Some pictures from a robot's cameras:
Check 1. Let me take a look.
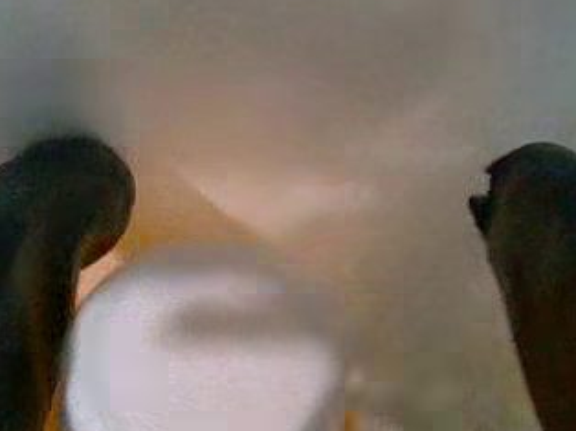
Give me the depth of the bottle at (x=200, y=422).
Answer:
About 7.8 centimetres from the camera.
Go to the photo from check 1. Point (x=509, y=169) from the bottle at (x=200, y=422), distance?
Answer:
It's about 4.8 centimetres.
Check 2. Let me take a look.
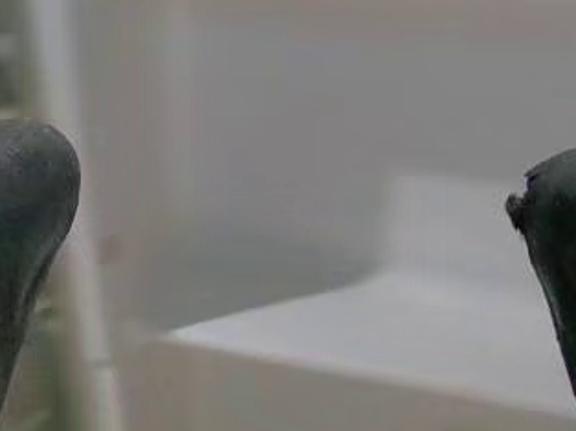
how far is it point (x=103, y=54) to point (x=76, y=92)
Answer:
They're about 2.0 centimetres apart.
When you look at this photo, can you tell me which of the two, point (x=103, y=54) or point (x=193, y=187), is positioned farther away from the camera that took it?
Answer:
Point (x=193, y=187) is further away.
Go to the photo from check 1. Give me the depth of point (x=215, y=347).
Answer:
Depth: 8.0 centimetres.
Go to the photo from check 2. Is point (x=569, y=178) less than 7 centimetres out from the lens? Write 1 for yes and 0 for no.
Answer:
0
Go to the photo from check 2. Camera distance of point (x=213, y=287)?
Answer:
It's 40.5 centimetres away.
